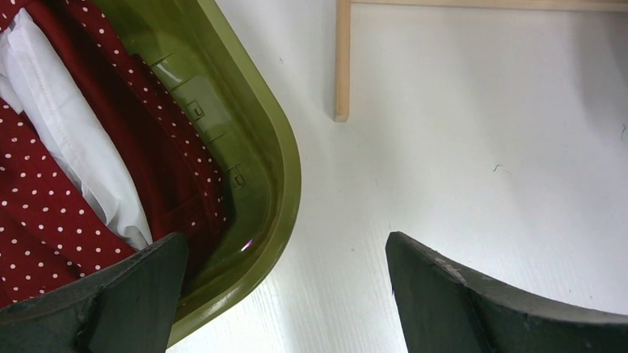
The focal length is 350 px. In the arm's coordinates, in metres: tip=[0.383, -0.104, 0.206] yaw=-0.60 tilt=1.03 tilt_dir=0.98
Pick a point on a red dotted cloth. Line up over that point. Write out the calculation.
Red dotted cloth: at (27, 237)
Spot straight below the gripper: (287, 239)
Gap right in the image ≈ -0.173 m
Gap up in the image ≈ 0.003 m
Image right, in the arm's axes = (cos(yaw), sin(yaw)) = (cos(-0.60), sin(-0.60)) = (0.825, -0.565)
Image up, in the arm's axes = (-sin(yaw), cos(yaw)) = (0.565, 0.825)
Move = gap right × image right + gap up × image up = -0.173 × (0.825, -0.565) + 0.003 × (0.565, 0.825) = (-0.141, 0.100) m
Target = tip + move = (0.383, -0.104) + (-0.141, 0.100) = (0.242, -0.004) m
Length of the move = √((-0.141)² + 0.100²) = 0.173 m
Lined up before the move (within 0.02 m)? 0.173 ≥ 0.02, so no
